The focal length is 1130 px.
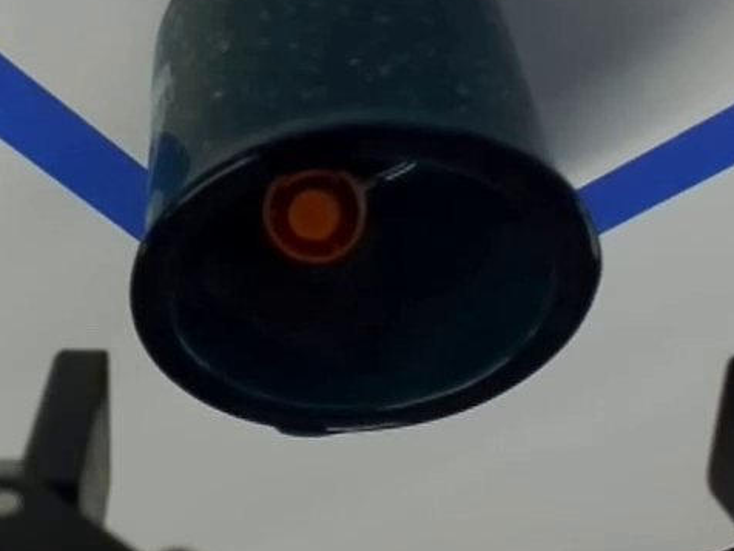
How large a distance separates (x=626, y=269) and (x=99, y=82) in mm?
197

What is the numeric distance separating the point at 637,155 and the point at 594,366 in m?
0.108

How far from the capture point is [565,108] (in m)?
0.353

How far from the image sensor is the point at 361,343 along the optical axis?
0.299 meters

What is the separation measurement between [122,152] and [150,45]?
4.1cm

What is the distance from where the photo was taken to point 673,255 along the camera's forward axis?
1.345 ft

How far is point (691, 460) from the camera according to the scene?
0.509 meters

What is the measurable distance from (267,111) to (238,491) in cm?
28.9

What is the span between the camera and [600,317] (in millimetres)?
430

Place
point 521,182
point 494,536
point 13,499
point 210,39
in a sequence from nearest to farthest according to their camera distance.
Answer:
point 13,499 < point 521,182 < point 210,39 < point 494,536

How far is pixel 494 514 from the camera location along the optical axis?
52.7 cm

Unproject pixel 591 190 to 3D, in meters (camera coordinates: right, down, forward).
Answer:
(0.070, -0.027, 0.379)

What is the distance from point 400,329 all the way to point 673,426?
8.86 inches

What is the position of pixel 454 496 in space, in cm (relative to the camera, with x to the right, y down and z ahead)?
(3.7, 9.7, 51.2)

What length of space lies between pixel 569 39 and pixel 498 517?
26.4cm

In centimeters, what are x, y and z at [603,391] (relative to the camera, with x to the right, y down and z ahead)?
(9.1, 4.5, 46.5)

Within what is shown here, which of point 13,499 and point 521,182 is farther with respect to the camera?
point 521,182

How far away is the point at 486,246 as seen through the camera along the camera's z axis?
0.292 m

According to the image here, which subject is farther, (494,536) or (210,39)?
(494,536)

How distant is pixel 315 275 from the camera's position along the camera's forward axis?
30.5 cm

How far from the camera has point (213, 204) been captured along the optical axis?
0.236 meters

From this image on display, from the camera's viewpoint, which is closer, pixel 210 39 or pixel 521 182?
pixel 521 182

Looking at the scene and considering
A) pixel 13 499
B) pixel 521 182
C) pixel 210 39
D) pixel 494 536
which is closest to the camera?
pixel 13 499
